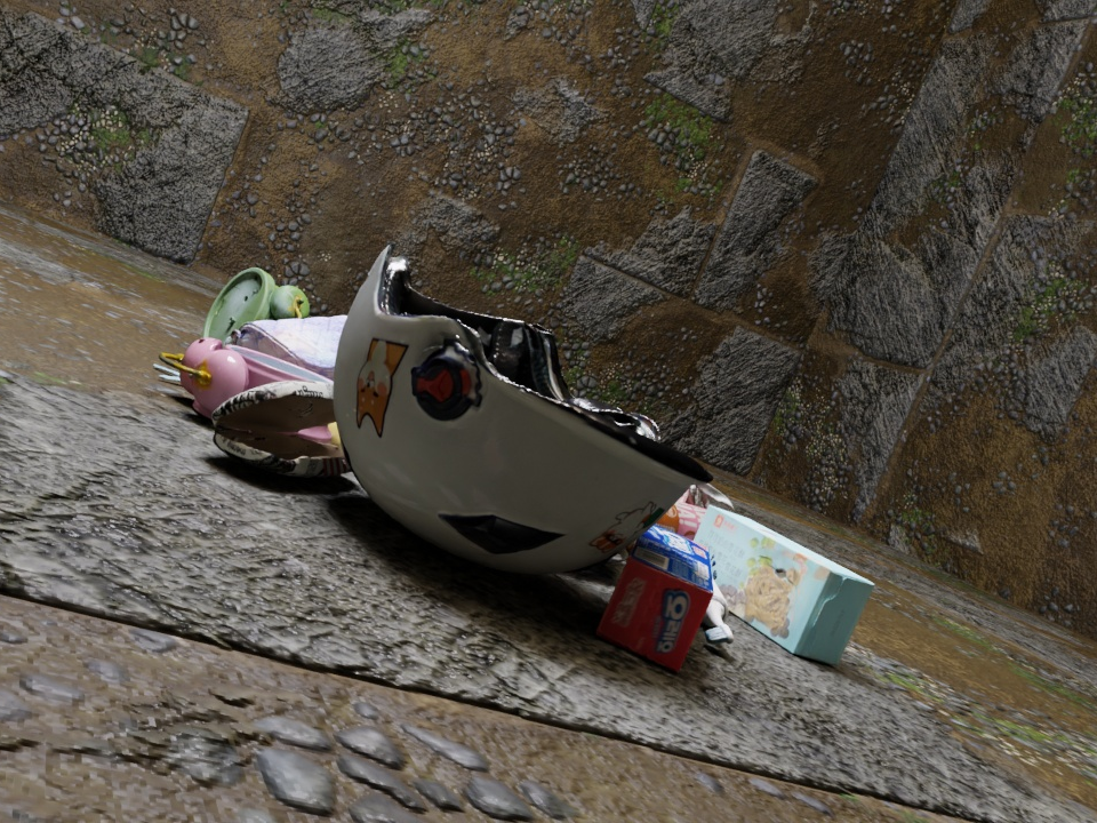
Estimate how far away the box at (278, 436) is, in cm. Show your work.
Edges: (213, 435), (338, 435)
True span ≈ 9.0 cm
Span in pixels = 338 − 213 = 125 px
Focal length ≈ 1050 px
Distance from the camera = focal length × true span ÷ span in pixels = 1050 × 9.0 ÷ 125 = 75.6 cm
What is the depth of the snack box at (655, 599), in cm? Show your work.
Edges: (688, 539), (635, 654)
True span ≈ 8.7 cm
Span in pixels = √((688 − 635)² + (654 − 539)²) = 127 px
Distance from the camera = focal length × true span ÷ span in pixels = 1050 × 8.7 ÷ 127 = 71.9 cm
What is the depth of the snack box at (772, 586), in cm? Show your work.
Edges: (693, 538), (856, 622)
True span ≈ 15.8 cm
Span in pixels = √((856 − 693)² + (622 − 538)²) = 183 px
Distance from the camera = focal length × true span ÷ span in pixels = 1050 × 15.8 ÷ 183 = 90.7 cm
